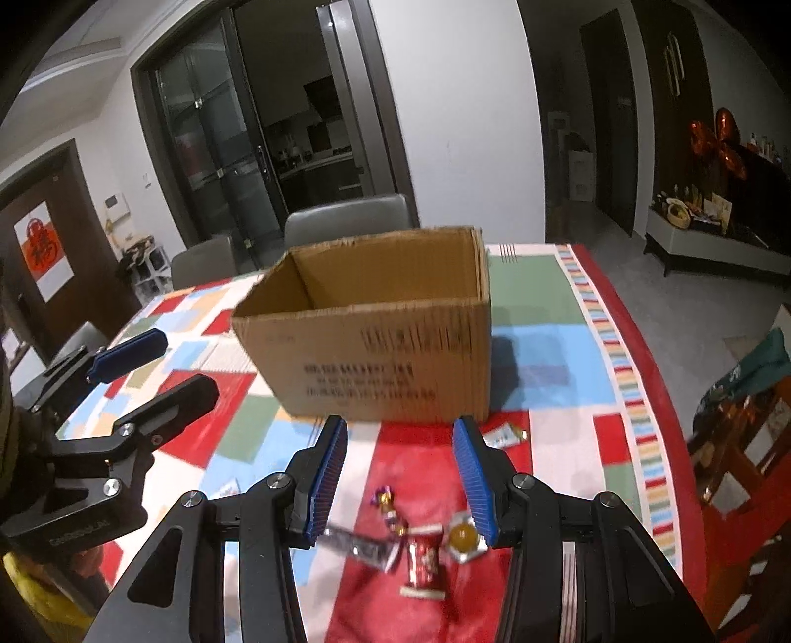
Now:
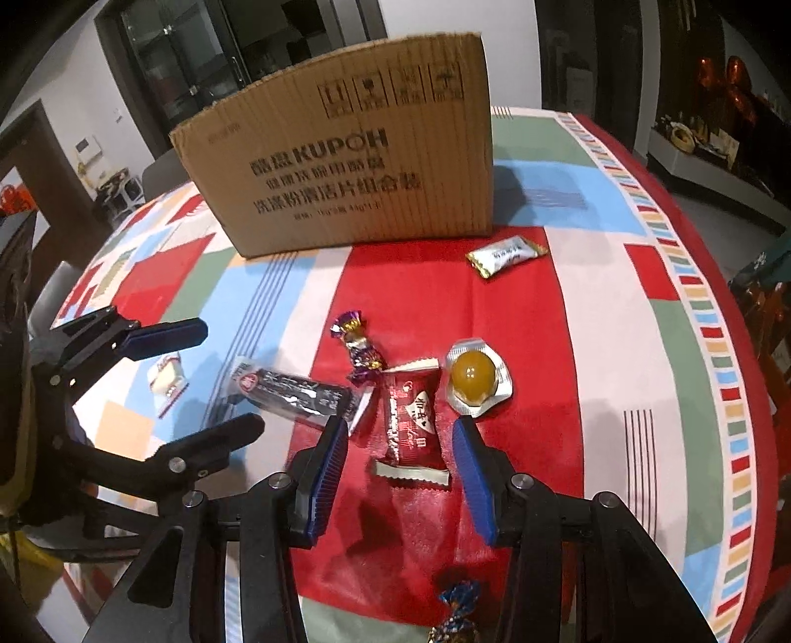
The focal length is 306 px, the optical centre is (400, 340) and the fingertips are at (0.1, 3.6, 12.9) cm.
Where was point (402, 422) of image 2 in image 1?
[418, 567]
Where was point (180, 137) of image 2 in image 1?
[239, 328]
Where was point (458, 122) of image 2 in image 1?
[465, 364]
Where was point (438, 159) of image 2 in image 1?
[449, 384]
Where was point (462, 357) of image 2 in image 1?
[458, 526]
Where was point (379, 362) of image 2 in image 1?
[404, 527]
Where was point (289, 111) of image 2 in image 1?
[337, 341]
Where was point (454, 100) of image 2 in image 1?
[464, 351]
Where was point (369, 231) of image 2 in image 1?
[394, 417]
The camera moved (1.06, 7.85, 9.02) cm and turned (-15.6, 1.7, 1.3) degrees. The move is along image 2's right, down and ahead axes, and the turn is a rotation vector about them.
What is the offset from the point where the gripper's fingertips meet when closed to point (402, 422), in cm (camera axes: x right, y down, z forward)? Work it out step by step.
Same point in image 1: (418, 567)
Lens distortion: too large to triangulate
Estimated depth ≈ 13.7 cm
Right of the camera = (x - centre x) · depth / focal length = (402 - 400) · 13.7 / 306 = 0.1 cm
Down from the camera = (y - centre y) · depth / focal length = (422 - 340) · 13.7 / 306 = 3.7 cm
Offset = (right, down, depth) - fingertips = (0.1, 3.7, 13.7) - (0.1, 3.6, 12.9) = (0.0, 0.1, 0.8) cm
If I closed now, would that point be between the fingertips? maybe
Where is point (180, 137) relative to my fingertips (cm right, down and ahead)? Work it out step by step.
Same point in image 1: (239, 328)
Lens distortion: too large to triangulate
Estimated depth ≈ 14.6 cm
Right of the camera ≈ -16.6 cm
Down from the camera ≈ -15.4 cm
Offset = (right, down, depth) - fingertips = (-16.6, -15.4, 14.6) - (0.1, 3.6, 12.9) = (-16.7, -19.0, 1.7) cm
If I closed now, would that point be between the fingertips? no
